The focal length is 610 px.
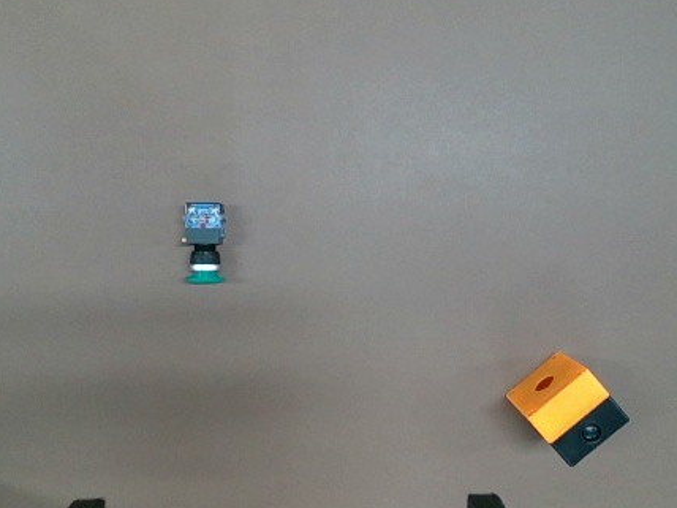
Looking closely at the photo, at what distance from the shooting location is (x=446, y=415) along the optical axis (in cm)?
63.1

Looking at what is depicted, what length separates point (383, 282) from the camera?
24.36 inches

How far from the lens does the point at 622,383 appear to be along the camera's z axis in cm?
63.0

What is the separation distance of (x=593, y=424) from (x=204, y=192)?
0.432 m

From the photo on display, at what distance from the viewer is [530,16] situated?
0.600 m

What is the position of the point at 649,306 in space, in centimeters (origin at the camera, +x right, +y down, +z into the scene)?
(31.7, 5.4, 62.4)

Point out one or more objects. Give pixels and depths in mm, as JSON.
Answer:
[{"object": "orange cube", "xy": [568, 409], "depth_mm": 559}, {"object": "button", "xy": [203, 242], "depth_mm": 587}]

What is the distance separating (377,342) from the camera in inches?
24.55

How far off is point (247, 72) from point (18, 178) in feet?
0.826

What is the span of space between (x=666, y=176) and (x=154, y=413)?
572 mm

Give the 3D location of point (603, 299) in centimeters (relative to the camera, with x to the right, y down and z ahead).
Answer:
(26.9, 4.7, 62.3)

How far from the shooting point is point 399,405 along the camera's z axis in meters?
0.629

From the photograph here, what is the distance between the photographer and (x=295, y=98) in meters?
0.603

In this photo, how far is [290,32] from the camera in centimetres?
59.8

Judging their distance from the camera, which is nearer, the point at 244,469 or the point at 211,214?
the point at 211,214

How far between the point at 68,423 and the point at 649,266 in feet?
2.028

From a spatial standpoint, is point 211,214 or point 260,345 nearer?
point 211,214
